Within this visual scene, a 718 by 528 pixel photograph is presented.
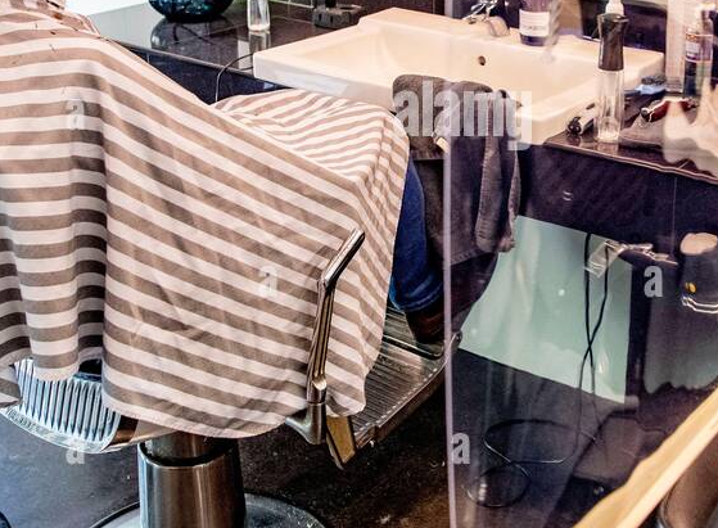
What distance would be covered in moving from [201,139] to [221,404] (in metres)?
0.41

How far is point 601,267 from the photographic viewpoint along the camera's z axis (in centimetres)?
111

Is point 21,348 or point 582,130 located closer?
point 582,130

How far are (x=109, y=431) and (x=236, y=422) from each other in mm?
188

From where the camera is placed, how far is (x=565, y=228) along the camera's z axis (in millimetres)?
1111

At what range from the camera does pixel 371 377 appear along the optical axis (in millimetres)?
2678

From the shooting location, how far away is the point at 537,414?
1.04 meters

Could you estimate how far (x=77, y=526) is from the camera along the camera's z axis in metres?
2.45

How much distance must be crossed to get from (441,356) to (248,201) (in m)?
1.25

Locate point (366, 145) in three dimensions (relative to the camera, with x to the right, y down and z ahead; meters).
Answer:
(0.01, -0.20, 1.82)

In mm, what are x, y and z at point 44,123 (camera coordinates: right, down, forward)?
(-417, -189, 1488)

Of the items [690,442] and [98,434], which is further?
[98,434]

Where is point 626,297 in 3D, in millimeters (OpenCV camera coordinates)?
(277, 35, 1111)

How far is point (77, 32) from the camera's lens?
5.17ft

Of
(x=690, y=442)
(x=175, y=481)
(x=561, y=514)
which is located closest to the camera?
(x=561, y=514)

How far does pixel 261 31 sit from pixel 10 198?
1593mm

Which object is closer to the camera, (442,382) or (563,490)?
(563,490)

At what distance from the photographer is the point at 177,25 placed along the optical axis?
314 cm

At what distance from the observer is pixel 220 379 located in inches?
66.0

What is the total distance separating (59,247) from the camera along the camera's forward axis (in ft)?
5.02

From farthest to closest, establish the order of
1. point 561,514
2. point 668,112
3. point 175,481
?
point 175,481
point 668,112
point 561,514

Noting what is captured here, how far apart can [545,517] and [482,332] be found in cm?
18

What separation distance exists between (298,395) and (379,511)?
0.78 meters
